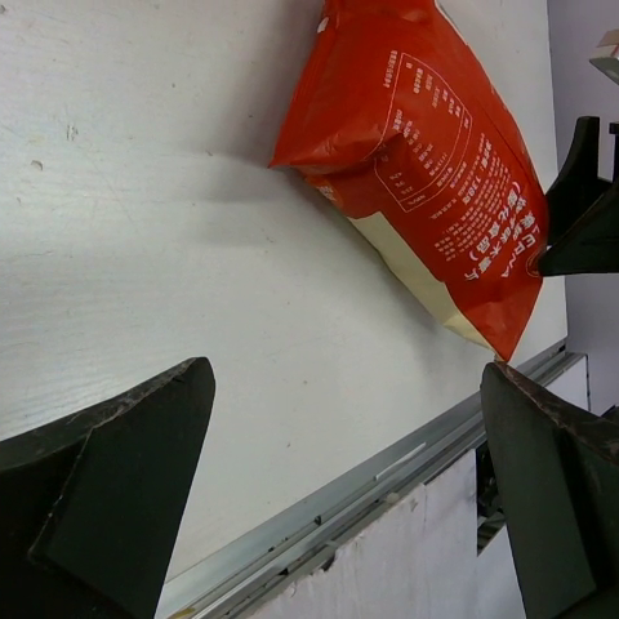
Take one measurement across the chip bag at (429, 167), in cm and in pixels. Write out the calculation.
True size: about 12.4 cm
Opposite edges: (365, 236), (497, 94)
Size in pixels = sqrt((497 - 365)^2 + (236 - 94)^2) = 194 px
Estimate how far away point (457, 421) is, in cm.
47.0
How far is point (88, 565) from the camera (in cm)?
8.4
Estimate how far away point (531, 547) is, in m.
0.10
